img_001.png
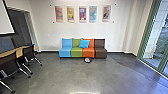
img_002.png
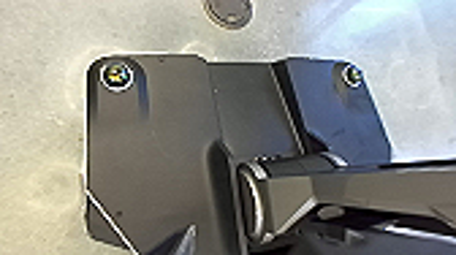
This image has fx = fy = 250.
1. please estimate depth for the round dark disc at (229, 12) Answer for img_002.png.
about 35.7 inches
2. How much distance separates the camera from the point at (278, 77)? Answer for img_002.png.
about 23.6 inches
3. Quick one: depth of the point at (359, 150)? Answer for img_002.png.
about 22.2 inches
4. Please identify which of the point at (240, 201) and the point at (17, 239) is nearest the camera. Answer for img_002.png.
the point at (240, 201)
